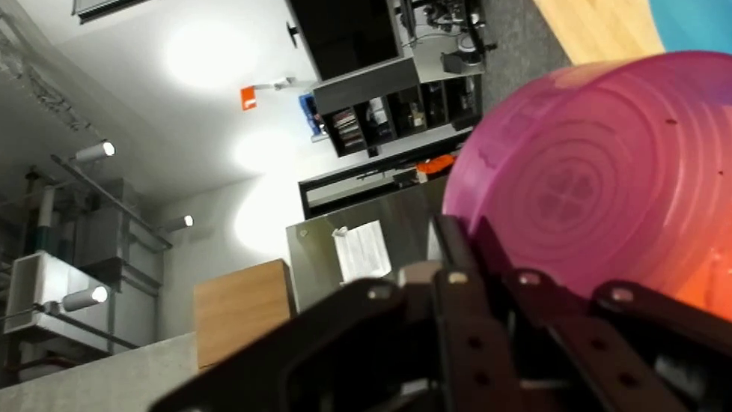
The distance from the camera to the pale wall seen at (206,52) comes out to 440 centimeters.
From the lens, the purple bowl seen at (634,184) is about 20 centimeters away.
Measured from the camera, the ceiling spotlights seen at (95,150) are 454 centimeters away.
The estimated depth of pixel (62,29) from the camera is 397 centimeters.
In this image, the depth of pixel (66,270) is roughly 414 centimeters.
